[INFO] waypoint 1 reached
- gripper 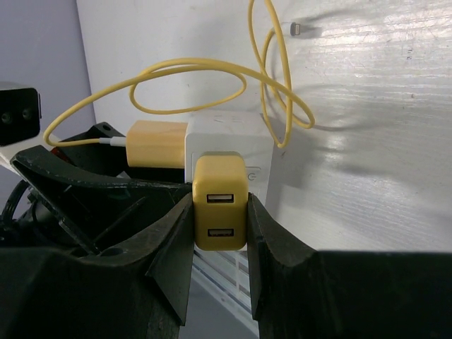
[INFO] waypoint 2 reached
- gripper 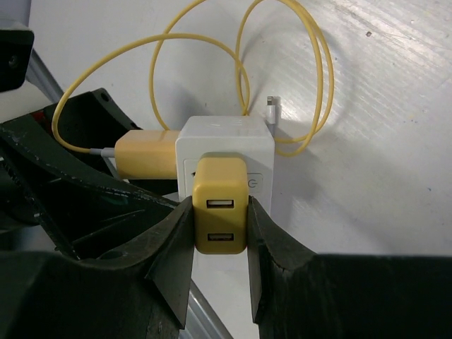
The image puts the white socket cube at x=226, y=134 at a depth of 6 inches.
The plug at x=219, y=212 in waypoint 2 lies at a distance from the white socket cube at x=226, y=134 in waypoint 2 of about 2 inches.
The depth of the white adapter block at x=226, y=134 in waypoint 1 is 7 inches.
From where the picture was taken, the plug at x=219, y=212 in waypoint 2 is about 5 inches away.
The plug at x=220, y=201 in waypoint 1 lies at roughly 5 inches from the camera.
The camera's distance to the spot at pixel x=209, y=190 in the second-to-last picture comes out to 5 inches.
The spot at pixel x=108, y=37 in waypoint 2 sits 13 inches from the camera.
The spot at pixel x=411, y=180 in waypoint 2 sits 7 inches from the camera.
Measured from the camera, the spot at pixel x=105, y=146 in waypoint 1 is 10 inches away.
